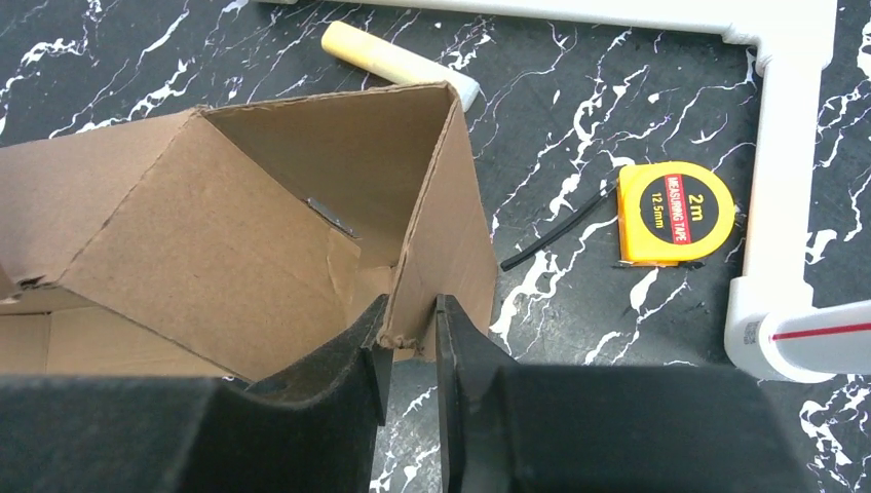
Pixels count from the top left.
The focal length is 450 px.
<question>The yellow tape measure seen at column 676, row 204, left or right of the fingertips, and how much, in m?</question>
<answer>From here, 0.139 meters right.</answer>
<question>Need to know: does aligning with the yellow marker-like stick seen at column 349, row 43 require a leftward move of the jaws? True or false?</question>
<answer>True.</answer>
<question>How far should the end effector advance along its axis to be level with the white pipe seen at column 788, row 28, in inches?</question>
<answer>Estimated 6.6 inches.</answer>
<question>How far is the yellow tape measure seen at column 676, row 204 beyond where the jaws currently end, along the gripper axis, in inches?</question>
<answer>3.5 inches in the pointing direction.</answer>
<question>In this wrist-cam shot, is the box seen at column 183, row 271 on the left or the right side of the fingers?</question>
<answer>left</answer>
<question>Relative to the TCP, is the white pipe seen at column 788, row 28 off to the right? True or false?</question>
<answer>True.</answer>
